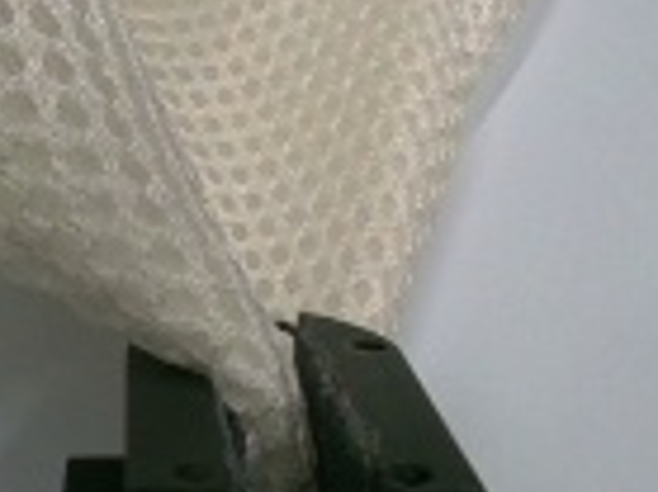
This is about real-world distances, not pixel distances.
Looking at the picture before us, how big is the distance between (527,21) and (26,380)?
0.123 metres

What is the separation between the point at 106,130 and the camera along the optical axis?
0.305ft

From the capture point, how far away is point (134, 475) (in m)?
0.076

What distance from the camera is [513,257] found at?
179mm

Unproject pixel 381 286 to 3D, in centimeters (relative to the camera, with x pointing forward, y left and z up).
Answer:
(15.1, -0.7, -0.6)

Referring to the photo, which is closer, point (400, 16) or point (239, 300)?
point (239, 300)

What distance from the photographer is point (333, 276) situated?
0.147 meters

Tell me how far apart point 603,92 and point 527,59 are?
15 mm

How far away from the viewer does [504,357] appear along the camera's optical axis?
0.169 metres

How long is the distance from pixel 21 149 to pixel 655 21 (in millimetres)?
160

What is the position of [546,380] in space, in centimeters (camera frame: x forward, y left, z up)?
(16.9, -3.4, -2.2)

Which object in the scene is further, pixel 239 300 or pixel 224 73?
pixel 224 73

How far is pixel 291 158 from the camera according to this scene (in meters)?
0.157

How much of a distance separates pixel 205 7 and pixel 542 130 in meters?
0.068

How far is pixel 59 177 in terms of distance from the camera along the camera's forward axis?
0.303ft

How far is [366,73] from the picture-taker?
16.9 centimetres

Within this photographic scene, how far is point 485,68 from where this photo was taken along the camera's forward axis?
18.3 cm

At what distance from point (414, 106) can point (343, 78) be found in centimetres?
1.2

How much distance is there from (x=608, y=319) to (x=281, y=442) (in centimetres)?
9.5

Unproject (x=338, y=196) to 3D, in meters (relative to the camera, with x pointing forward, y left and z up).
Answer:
(0.155, -0.001, 0.007)
